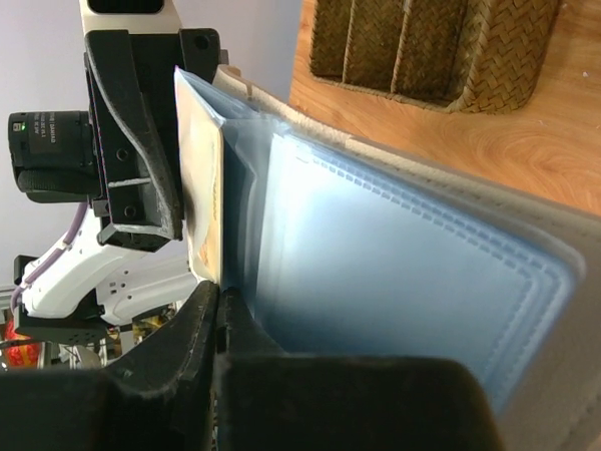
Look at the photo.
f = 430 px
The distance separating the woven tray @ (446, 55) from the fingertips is 346mm.
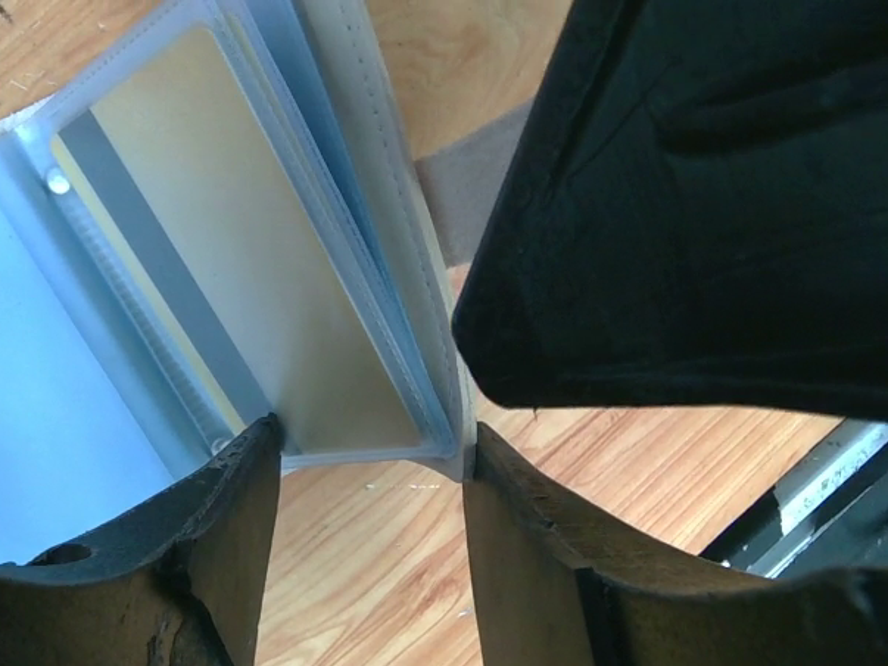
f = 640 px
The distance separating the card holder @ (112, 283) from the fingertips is 71mm.
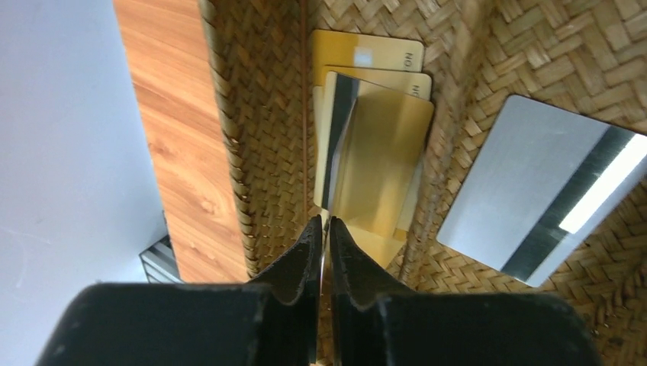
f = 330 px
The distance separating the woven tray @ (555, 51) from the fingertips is 110mm.
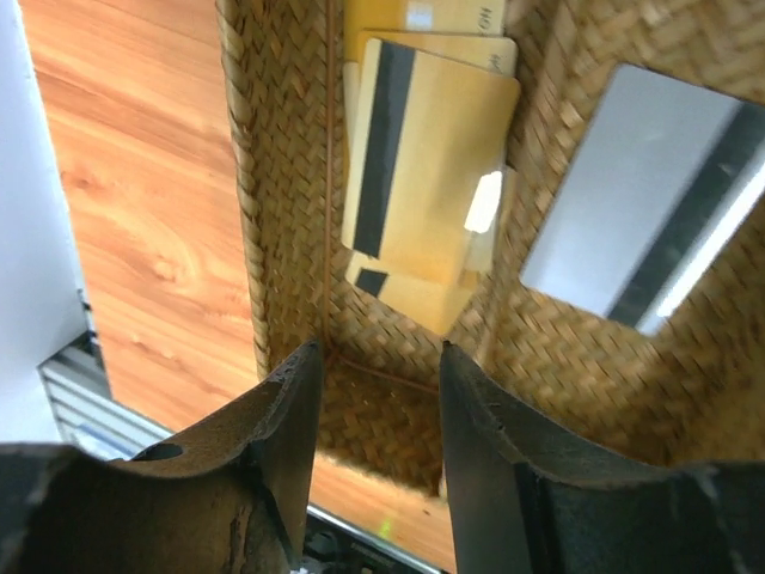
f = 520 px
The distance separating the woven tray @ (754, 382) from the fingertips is 121mm.
